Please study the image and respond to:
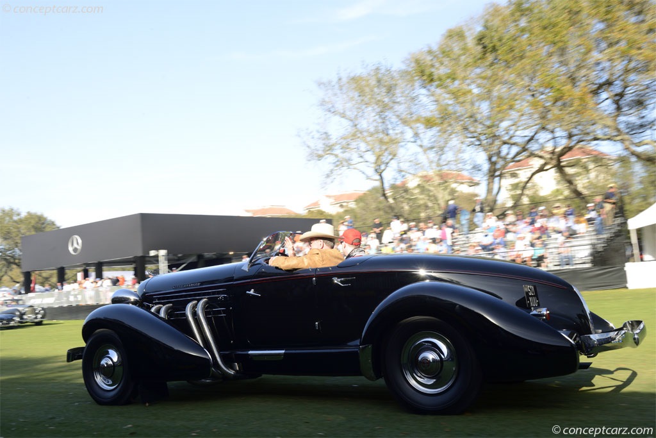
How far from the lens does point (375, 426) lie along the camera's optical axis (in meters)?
4.27

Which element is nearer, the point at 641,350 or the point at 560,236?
the point at 641,350

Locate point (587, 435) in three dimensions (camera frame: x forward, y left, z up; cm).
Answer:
(368, -155, -129)

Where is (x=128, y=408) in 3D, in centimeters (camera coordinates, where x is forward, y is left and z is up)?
(562, 182, -172)

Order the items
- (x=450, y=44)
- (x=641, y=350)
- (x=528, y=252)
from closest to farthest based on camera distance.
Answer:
(x=641, y=350)
(x=528, y=252)
(x=450, y=44)

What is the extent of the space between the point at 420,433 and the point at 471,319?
833 mm

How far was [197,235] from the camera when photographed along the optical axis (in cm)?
2972

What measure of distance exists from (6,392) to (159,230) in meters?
21.4

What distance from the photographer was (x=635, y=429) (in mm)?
3752

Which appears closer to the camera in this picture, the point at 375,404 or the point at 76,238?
the point at 375,404

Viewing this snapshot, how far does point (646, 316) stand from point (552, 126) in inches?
598

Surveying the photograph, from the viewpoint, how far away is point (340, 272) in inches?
200

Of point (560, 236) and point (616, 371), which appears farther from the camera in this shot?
point (560, 236)

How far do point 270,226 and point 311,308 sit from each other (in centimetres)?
2933

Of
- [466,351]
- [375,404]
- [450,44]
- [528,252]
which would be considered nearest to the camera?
[466,351]

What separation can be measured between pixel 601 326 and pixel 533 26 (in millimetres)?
20458

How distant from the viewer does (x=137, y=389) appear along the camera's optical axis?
226 inches

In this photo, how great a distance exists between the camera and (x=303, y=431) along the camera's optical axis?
427 centimetres

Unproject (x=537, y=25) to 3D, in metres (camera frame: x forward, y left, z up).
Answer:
(22.48, -7.61, 7.04)

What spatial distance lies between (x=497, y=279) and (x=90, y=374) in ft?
12.9

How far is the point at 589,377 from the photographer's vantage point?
5742 millimetres

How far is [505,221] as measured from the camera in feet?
58.9

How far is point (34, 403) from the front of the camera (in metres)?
6.13
